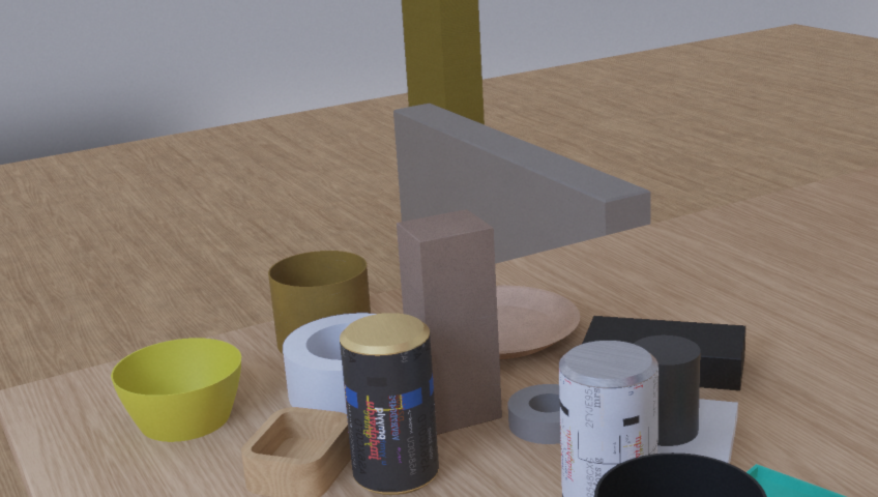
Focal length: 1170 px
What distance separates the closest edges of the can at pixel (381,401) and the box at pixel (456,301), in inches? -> 1.1
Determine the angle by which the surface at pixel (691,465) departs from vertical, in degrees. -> 3
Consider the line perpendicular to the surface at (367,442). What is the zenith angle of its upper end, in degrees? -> 90
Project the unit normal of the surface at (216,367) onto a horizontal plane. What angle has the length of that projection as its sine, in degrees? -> 72
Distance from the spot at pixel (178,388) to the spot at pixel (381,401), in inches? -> 10.7
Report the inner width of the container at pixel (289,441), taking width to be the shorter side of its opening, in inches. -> 2.0
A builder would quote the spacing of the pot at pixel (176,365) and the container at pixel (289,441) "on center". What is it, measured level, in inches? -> 5.6
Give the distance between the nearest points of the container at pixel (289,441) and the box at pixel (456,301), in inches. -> 2.6
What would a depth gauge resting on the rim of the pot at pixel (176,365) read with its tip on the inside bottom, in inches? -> 1.9
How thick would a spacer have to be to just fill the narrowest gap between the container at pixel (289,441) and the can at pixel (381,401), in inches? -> 0.4
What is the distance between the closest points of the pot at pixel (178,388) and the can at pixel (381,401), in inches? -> 4.9
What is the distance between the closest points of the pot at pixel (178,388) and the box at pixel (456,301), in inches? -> 5.5
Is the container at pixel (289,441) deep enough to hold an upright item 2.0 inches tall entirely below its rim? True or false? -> false
